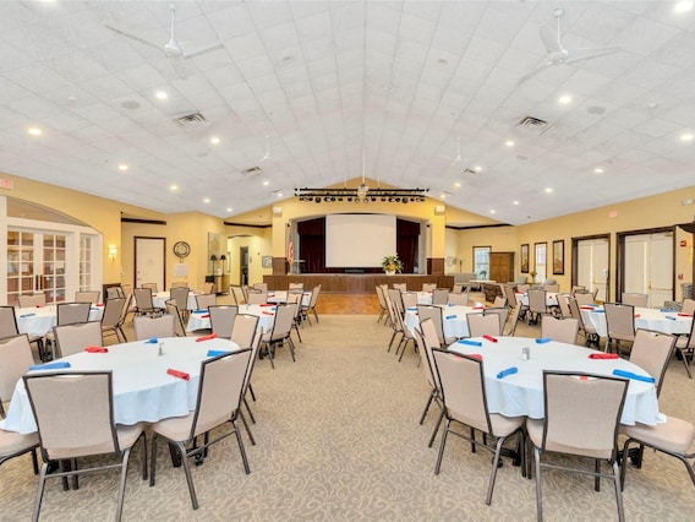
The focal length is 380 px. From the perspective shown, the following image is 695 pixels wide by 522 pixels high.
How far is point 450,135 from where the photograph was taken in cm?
891

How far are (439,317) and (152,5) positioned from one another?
191 inches

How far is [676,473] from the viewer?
2649mm

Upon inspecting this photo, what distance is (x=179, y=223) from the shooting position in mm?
15271

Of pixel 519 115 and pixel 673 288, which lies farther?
pixel 673 288

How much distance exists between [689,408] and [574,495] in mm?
2392

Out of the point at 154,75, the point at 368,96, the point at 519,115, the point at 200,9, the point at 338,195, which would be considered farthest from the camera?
the point at 338,195

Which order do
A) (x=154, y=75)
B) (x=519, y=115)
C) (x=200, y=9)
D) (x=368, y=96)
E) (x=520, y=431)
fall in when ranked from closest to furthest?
(x=520, y=431), (x=200, y=9), (x=154, y=75), (x=519, y=115), (x=368, y=96)

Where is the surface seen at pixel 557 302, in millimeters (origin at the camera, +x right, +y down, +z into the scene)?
(4180, 815, 7477)

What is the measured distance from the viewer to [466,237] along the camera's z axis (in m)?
20.5

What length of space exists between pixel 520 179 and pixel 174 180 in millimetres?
9728

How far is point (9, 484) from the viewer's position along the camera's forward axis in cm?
269

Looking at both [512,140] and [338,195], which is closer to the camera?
[512,140]

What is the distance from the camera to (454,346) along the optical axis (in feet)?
11.6

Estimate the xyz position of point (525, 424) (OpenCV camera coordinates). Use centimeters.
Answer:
(117, 107, 248)

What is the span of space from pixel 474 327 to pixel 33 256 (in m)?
10.3

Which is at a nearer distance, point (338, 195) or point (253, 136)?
point (253, 136)

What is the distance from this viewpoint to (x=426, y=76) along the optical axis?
656cm

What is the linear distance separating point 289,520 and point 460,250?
1979 cm

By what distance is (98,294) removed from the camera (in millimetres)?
7991

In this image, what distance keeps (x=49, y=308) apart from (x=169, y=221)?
919cm

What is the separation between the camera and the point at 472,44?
5175 millimetres

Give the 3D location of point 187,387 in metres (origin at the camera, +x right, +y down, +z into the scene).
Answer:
(-1.06, 0.84, 2.60)
